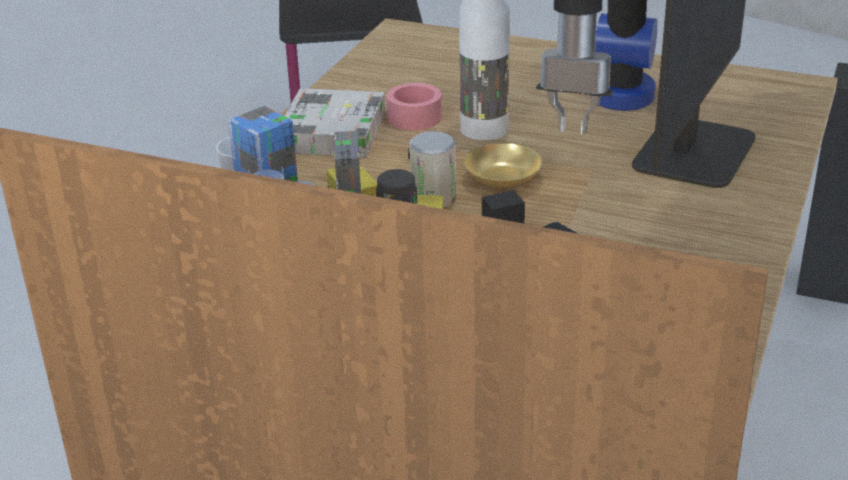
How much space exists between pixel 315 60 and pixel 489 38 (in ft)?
8.594

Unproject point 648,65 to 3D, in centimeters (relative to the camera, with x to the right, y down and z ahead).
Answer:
(41.3, -32.1, 224.0)

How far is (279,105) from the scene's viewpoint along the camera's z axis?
4.310 meters

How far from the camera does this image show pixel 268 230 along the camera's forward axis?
1477mm

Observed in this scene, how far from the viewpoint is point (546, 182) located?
2058 millimetres

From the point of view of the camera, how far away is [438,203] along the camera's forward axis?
76.32 inches

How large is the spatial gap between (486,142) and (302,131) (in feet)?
1.079

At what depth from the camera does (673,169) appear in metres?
2.066

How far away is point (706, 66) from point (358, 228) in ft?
2.880

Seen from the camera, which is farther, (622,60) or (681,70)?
(622,60)

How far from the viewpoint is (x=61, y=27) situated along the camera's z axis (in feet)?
16.330

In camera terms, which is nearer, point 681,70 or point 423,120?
point 681,70

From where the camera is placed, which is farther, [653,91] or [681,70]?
[653,91]

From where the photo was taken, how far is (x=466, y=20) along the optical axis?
2.088 m

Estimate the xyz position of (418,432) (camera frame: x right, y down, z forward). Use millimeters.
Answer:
(-7, 246, 1556)

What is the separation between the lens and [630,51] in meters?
2.226

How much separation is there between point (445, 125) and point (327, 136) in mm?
238
